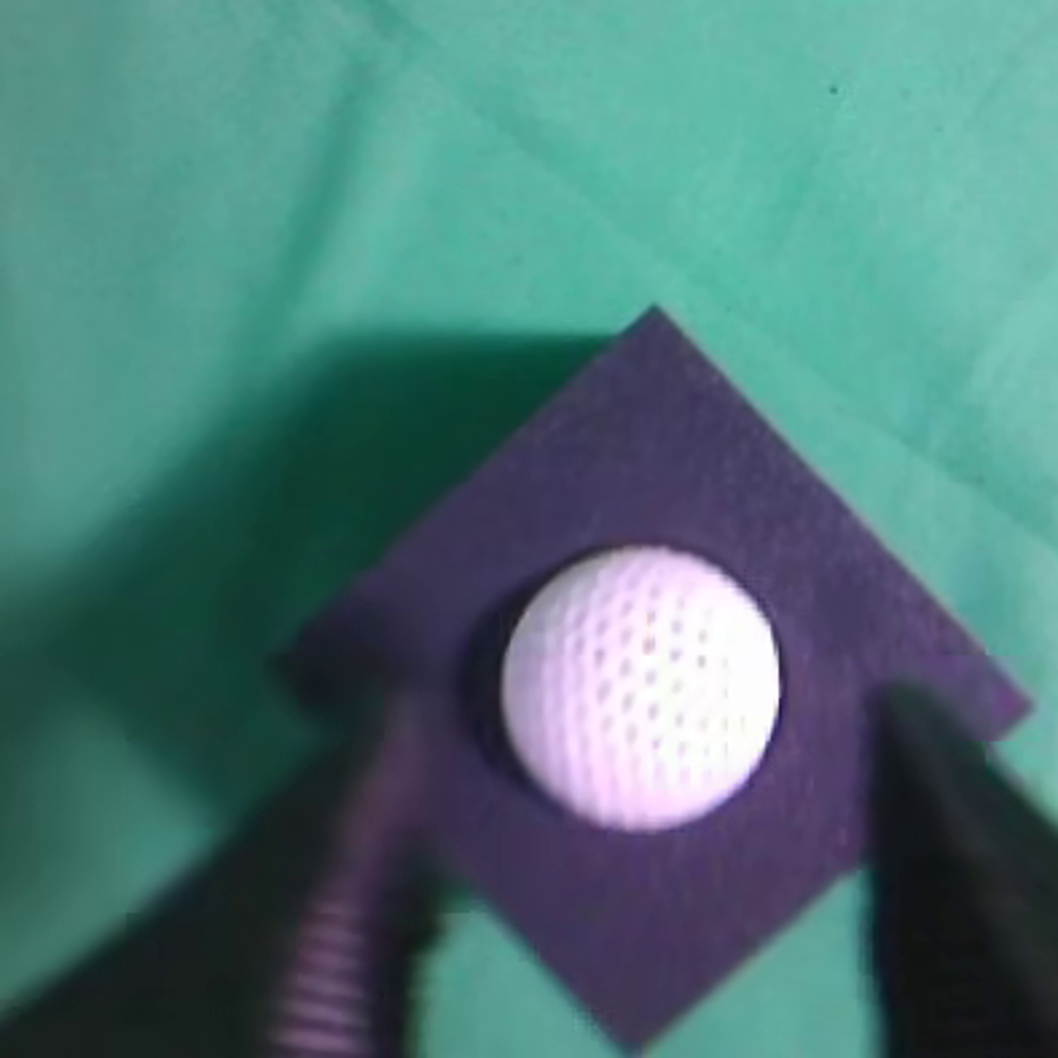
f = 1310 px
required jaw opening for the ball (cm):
4
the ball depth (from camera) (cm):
18
